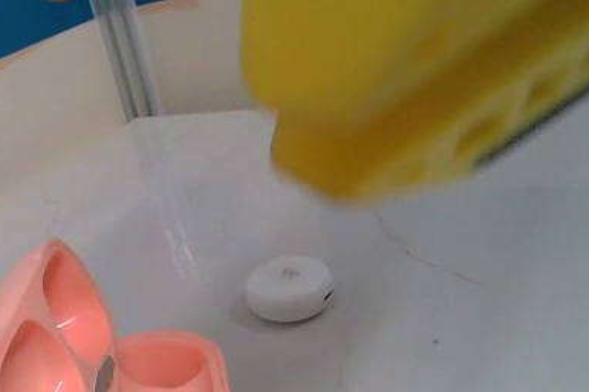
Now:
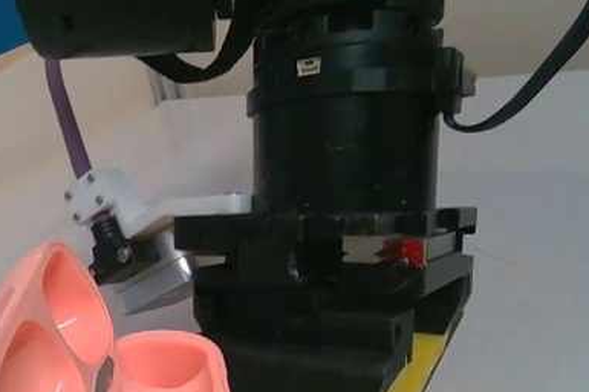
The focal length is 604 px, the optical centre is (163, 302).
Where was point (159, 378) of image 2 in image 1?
moved
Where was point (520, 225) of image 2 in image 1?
[501, 249]
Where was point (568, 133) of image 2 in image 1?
[542, 153]
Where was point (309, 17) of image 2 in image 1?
moved
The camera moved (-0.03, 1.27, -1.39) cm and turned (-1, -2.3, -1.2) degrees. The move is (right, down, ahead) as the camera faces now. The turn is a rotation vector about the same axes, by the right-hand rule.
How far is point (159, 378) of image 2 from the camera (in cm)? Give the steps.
Match in image 1: it moved, so can't triangulate
Depth ≈ 10.8 cm
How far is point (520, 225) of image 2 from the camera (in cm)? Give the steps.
Match in image 1: (501, 249)
Lens distortion: small
Without the rotation = (501, 249) rotated by (1, 2.3, 1.2) degrees = (535, 245)
Disparity in y = 245 - 225 = 20 px
Pixels from centre = 245 - 302 = -57 px
Depth = (focal length · move down - pixels from centre · move ahead) / disparity = (604 · 1.27 - (-57) · (-1.39)) / 20 = (767.08 - 79.23) / 20 = 687.85 / 20 = 34.4 cm
